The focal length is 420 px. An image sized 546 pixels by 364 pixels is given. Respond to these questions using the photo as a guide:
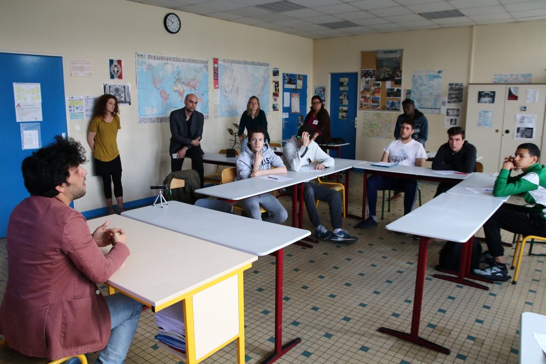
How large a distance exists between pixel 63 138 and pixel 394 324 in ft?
7.67

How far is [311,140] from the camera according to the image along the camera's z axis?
470 cm

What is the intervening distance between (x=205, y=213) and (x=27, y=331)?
4.49ft

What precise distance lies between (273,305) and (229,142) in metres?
4.45

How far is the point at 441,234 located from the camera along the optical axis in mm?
2436

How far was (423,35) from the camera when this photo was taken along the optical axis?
7566 mm

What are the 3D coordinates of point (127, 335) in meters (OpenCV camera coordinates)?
(-0.68, 0.72, 1.95)

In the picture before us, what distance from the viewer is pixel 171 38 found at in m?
6.03

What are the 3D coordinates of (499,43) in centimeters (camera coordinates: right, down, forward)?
(373, -228, 689)

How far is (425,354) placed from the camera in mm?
2516

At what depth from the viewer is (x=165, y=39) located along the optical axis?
5938mm

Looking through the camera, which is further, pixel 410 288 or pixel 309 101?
pixel 309 101

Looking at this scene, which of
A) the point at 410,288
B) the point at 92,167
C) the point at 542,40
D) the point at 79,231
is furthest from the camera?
the point at 542,40

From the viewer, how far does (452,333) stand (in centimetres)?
273

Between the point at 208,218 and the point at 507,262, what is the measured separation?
9.54 feet

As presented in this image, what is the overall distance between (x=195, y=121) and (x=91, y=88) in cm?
135

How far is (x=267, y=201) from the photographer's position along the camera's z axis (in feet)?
13.0

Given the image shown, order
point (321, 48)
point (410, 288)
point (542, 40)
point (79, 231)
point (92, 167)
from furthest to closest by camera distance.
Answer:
point (321, 48), point (542, 40), point (92, 167), point (410, 288), point (79, 231)

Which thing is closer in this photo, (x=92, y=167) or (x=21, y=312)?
(x=21, y=312)

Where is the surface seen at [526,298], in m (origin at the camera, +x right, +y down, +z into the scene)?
(1.93, 0.89, 3.20)

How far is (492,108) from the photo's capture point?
6.79 metres

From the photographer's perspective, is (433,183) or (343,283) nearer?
(343,283)

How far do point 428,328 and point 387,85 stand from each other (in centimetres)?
610
